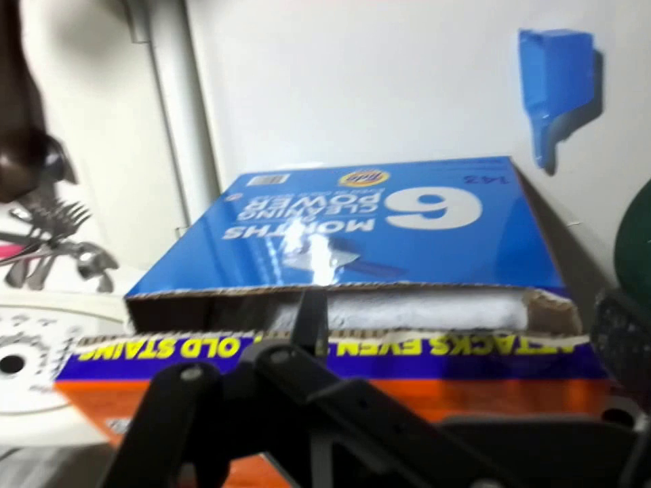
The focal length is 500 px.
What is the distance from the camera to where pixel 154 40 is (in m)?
0.491

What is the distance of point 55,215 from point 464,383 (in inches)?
21.12

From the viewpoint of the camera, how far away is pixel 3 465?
92.4 cm

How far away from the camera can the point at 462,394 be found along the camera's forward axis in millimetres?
257

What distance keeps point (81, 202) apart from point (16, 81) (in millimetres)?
136

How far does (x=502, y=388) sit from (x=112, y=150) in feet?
1.531

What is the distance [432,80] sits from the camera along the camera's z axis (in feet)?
1.513

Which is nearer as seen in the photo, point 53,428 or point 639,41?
point 639,41

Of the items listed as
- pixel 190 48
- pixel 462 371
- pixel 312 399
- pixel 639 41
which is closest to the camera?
pixel 312 399

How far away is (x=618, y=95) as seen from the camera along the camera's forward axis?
436 mm

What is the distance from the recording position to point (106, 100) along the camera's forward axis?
1.707 ft

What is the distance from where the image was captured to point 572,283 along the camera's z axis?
1.743 ft

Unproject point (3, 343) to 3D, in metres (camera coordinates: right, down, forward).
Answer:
(-0.389, 0.121, 0.642)

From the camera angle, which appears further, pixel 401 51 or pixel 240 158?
pixel 240 158

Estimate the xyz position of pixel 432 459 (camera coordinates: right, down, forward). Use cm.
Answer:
(1.6, 3.3, 7.4)

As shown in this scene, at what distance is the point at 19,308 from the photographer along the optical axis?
26.07 inches

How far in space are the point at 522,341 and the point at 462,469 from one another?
7.97 inches

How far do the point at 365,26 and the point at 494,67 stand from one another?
0.124 meters

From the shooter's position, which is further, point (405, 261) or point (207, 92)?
point (207, 92)

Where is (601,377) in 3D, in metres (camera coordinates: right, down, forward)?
(0.137, 0.067, 0.236)

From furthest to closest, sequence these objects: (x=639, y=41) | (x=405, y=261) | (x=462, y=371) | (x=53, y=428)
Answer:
(x=53, y=428) > (x=639, y=41) > (x=405, y=261) > (x=462, y=371)

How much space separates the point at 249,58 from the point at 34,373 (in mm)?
447

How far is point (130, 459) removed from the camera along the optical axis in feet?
0.286
